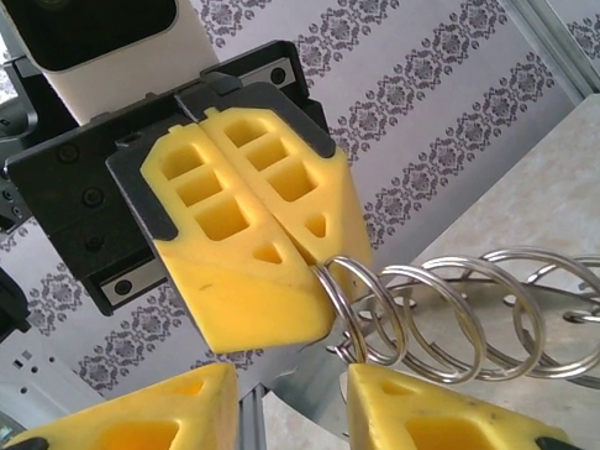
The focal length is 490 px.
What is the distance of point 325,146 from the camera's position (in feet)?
0.396

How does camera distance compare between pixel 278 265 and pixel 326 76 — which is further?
pixel 326 76

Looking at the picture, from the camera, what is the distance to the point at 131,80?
143mm

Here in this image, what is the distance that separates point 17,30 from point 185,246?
0.069 m

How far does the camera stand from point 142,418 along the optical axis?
2.82 inches

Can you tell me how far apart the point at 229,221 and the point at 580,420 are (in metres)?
0.379

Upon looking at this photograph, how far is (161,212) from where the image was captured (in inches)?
4.43

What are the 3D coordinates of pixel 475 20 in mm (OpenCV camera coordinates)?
(280, -325, 760)

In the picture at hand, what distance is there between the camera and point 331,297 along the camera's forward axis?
0.319 ft

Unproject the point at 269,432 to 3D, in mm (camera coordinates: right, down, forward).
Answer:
(-43, 289, 690)

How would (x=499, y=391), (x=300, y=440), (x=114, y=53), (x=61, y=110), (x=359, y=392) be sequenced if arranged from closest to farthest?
(x=359, y=392) < (x=114, y=53) < (x=61, y=110) < (x=499, y=391) < (x=300, y=440)

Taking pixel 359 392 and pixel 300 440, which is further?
pixel 300 440

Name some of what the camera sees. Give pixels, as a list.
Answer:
- keyring (512,310)

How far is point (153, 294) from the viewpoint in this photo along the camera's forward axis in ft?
2.549

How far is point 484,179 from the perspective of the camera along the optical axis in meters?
0.813

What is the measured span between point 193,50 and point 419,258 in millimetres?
671

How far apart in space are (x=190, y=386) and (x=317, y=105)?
123mm

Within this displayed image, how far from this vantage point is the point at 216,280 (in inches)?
4.08
